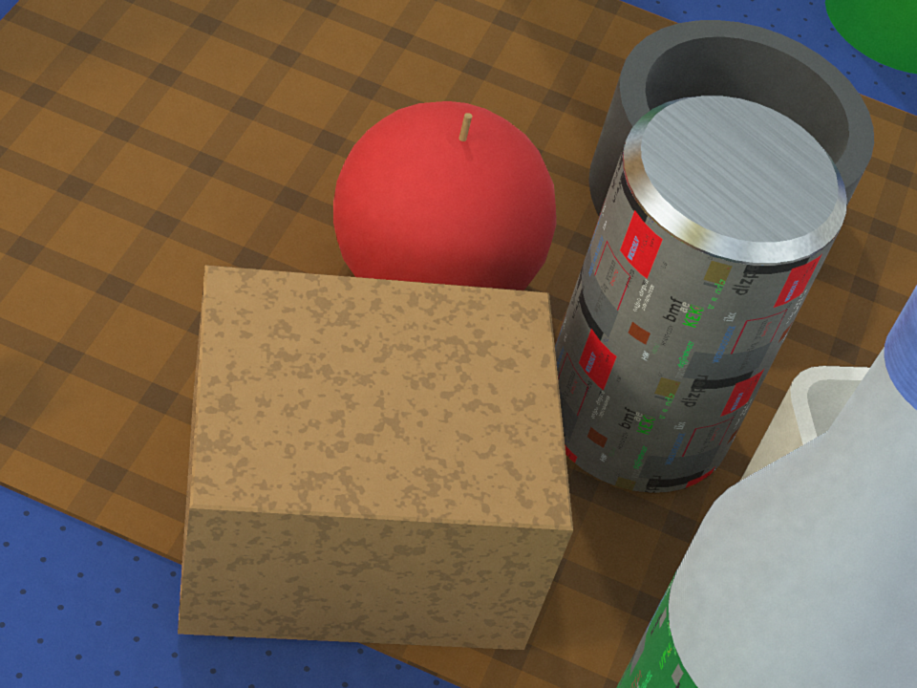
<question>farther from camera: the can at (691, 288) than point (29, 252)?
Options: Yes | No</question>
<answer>No</answer>
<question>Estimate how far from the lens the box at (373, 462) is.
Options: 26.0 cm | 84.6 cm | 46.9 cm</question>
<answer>46.9 cm</answer>
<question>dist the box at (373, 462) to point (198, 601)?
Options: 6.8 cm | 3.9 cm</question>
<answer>6.8 cm</answer>
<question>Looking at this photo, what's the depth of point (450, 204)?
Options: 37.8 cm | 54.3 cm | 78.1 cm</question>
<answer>54.3 cm</answer>
